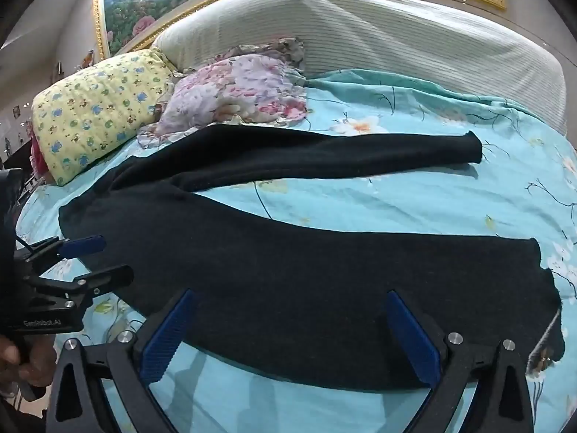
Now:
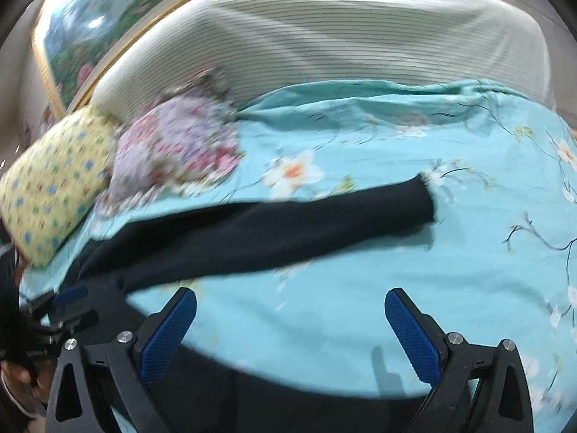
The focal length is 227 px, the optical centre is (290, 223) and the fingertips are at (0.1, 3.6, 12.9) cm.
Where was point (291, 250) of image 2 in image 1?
[375, 161]
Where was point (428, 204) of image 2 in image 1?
[475, 146]
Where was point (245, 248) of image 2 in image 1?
[330, 158]
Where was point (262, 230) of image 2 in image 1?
[346, 149]
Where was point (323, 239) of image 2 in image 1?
[401, 157]
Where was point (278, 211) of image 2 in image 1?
[359, 139]
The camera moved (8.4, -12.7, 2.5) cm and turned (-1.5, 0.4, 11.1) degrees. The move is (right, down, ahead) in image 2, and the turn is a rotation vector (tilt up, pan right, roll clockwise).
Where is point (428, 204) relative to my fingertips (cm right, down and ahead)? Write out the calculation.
In image 1: (475, 146)
Lens distortion: too large to triangulate
Depth ≈ 17.0 cm
Right of the camera ≈ 11.9 cm
Down from the camera ≈ -1.6 cm
From the fingertips = (right, down, depth) − fingertips = (11.9, -1.6, 17.0) − (0.1, 3.6, 12.9) = (11.8, -5.2, 4.1) cm
Between the fingers? no
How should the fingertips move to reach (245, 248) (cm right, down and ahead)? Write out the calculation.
In image 1: (330, 158)
Lens distortion: small
Without the rotation = (330, 158) rotated by (1.5, -0.4, -11.1) degrees = (315, 145)
Shift in y = 145 − 248 = -103 px
Pixels from centre = 145 − 223 = -78 px
Depth = (focal length × move down − pixels from centre × move ahead) ÷ shift = (227 × (-12.7) − (-78) × 2.5) ÷ (-103) = (-2882.9 − (-195)) ÷ (-103) = -2687.9 ÷ (-103) = 26.1 cm
Right of the camera = (x − centre x) × depth ÷ focal length = (245 − 290) × 26.1 ÷ 227 = -5.2 cm
Down from the camera = (y − centre y) × depth ÷ focal length = (248 − 223) × 26.1 ÷ 227 = 2.9 cm
From the fingertips = (right, down, depth) − fingertips = (-5.2, 2.9, 26.1) − (0.1, 3.6, 12.9) = (-5.3, -0.7, 13.2) cm
Between the fingers? no
